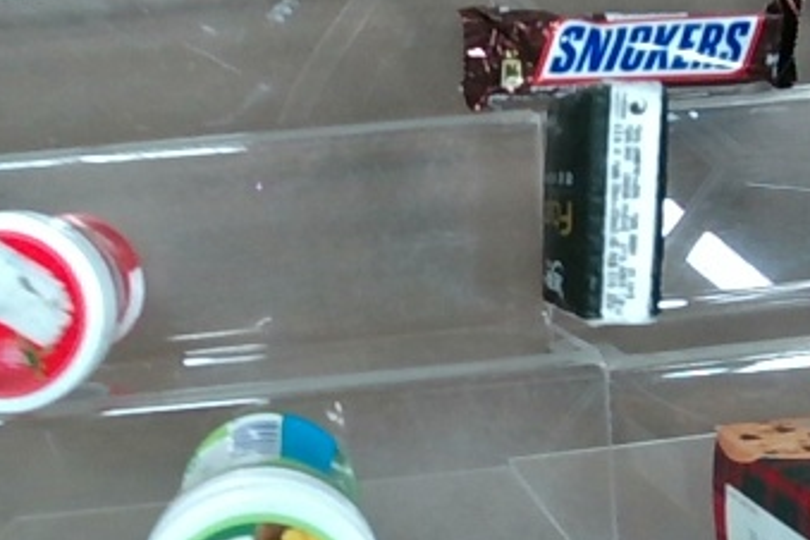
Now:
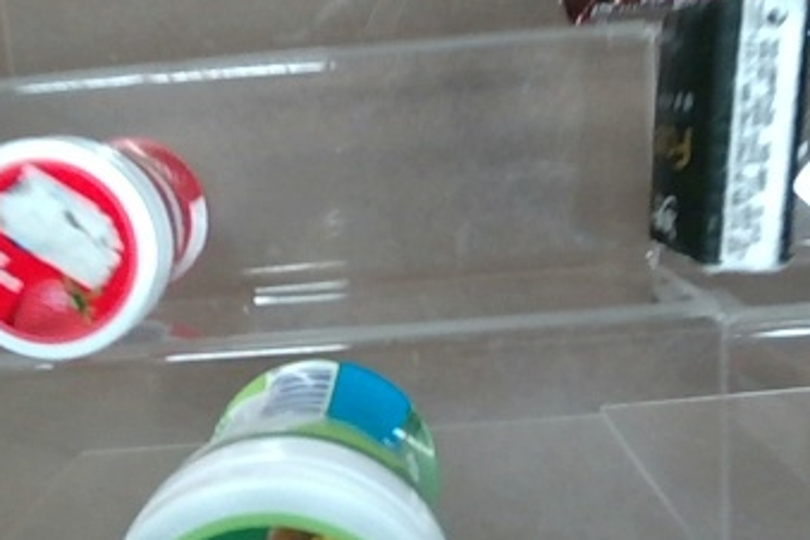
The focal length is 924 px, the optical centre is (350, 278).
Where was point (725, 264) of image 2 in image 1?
[605, 318]
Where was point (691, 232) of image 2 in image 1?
[575, 292]
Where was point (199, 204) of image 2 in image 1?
[137, 273]
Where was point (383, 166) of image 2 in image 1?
[303, 239]
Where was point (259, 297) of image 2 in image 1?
[189, 359]
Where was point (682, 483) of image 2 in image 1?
[576, 514]
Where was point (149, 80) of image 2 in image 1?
[89, 160]
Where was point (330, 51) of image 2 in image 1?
[255, 135]
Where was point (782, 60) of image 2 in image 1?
[644, 144]
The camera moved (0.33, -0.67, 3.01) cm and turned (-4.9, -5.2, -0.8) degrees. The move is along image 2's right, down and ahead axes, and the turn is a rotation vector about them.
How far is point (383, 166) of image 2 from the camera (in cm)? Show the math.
Match in image 1: (303, 239)
Lens distortion: small
With the camera's turn undone = (303, 239) rotated by (4.9, 5.2, 0.8) degrees = (388, 159)
Parallax in y = 159 − 166 = -7 px, too small to triangulate
Depth ≈ 38.3 cm
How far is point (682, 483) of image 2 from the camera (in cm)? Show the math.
Match in image 1: (576, 514)
Lens distortion: small
With the camera's turn undone = (576, 514) rotated by (4.9, 5.2, 0.8) degrees = (659, 440)
Parallax in y = 440 − 483 = -43 px
Pixels from centre = 440 − 278 = 162 px
Depth = (focal length × move down − pixels from centre × move ahead) / parallax = (924 × (-0.67) − 162 × 3.01) / (-43) = (-619.08 − 487.62) / (-43) = -1106.7 / (-43) = 25.7 cm
